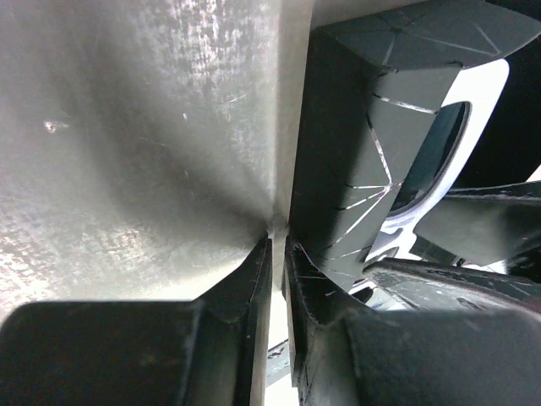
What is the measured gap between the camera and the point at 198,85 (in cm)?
7.8

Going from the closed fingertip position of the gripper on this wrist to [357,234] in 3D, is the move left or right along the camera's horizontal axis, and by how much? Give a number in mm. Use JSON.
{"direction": "right", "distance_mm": 29}

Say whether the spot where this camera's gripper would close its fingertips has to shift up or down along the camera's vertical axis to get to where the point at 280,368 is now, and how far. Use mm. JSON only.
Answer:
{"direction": "down", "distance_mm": 153}

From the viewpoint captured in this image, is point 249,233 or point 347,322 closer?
point 347,322

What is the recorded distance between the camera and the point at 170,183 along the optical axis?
3.73 inches

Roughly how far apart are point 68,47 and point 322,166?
7.0 cm

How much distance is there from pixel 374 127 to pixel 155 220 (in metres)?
0.069

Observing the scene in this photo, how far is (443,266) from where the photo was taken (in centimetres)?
12.3

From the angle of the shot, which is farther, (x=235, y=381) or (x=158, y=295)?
(x=158, y=295)

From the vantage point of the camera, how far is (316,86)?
0.090 meters

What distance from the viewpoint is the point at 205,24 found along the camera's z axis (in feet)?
0.227

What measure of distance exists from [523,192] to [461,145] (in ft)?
0.160

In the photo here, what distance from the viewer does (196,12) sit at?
0.066m

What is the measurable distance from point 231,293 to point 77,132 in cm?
5.1

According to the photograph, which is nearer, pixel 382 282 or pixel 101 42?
pixel 101 42

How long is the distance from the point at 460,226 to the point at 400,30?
9.6 centimetres

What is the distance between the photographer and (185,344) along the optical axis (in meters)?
0.034

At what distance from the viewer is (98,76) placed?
6.5 cm

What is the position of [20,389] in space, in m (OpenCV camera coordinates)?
(-0.023, 0.017, 0.029)

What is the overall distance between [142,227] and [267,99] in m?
0.054

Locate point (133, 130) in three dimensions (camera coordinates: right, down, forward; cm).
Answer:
(-3.3, -1.7, 7.7)

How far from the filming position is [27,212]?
77mm

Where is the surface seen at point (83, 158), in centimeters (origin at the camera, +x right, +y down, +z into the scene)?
(-4.4, -1.0, 7.6)

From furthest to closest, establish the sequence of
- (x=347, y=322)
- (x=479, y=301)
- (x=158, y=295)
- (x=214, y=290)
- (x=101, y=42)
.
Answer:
(x=158, y=295)
(x=479, y=301)
(x=214, y=290)
(x=101, y=42)
(x=347, y=322)

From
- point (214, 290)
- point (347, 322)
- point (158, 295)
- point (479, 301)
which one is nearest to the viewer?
point (347, 322)

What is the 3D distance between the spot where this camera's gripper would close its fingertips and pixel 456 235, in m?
0.083

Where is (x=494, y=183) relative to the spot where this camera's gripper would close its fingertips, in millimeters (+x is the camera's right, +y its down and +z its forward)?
(107, -29, 11)
